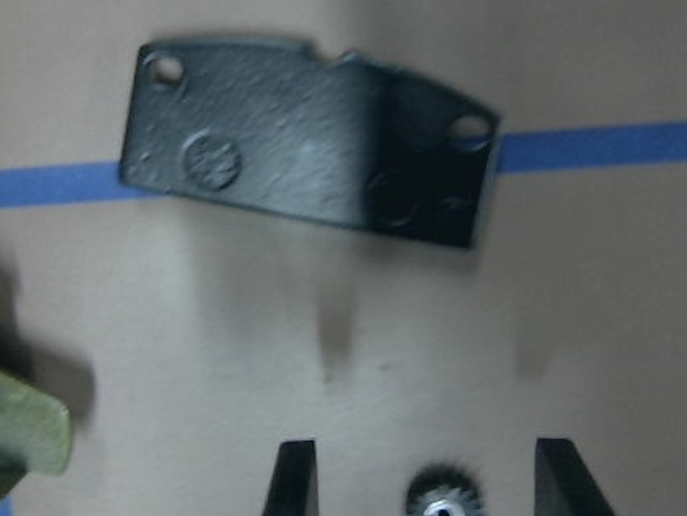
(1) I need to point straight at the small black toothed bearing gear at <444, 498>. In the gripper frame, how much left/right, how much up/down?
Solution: 0.8 centimeters to the right / 2.6 centimeters down
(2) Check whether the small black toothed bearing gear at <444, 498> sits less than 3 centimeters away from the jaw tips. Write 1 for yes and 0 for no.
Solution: 0
